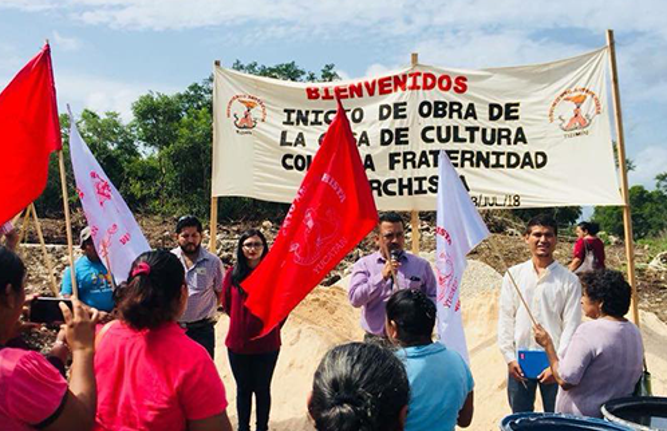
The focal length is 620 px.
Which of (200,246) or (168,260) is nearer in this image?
(168,260)

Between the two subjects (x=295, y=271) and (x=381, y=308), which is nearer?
(x=295, y=271)

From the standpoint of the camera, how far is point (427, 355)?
8.55 ft

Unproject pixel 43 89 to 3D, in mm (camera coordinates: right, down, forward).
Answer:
(-1778, -776, 3779)

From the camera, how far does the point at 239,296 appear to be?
16.6ft

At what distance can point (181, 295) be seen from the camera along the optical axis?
2.41m

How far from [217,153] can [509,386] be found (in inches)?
150

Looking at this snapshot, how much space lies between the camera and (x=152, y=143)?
25.6 m

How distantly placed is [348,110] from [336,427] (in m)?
5.25

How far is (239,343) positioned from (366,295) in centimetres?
112

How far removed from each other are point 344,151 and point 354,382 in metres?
2.76

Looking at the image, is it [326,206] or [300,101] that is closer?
[326,206]

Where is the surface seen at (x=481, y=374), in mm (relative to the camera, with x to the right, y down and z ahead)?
(1616, 1735, 6850)

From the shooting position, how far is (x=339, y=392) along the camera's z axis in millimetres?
1535

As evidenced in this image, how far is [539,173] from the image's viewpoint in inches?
236

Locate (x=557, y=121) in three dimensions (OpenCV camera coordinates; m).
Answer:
(2.12, -0.89, 5.97)

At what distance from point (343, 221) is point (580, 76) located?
3175 millimetres

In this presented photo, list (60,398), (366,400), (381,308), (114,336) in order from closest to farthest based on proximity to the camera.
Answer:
(366,400) < (60,398) < (114,336) < (381,308)

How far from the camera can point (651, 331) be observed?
8974 millimetres

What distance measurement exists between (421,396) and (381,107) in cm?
430

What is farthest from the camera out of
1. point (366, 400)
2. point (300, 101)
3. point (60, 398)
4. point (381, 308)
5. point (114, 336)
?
point (300, 101)

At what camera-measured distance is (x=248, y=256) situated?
16.7 feet

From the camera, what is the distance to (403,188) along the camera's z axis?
248 inches
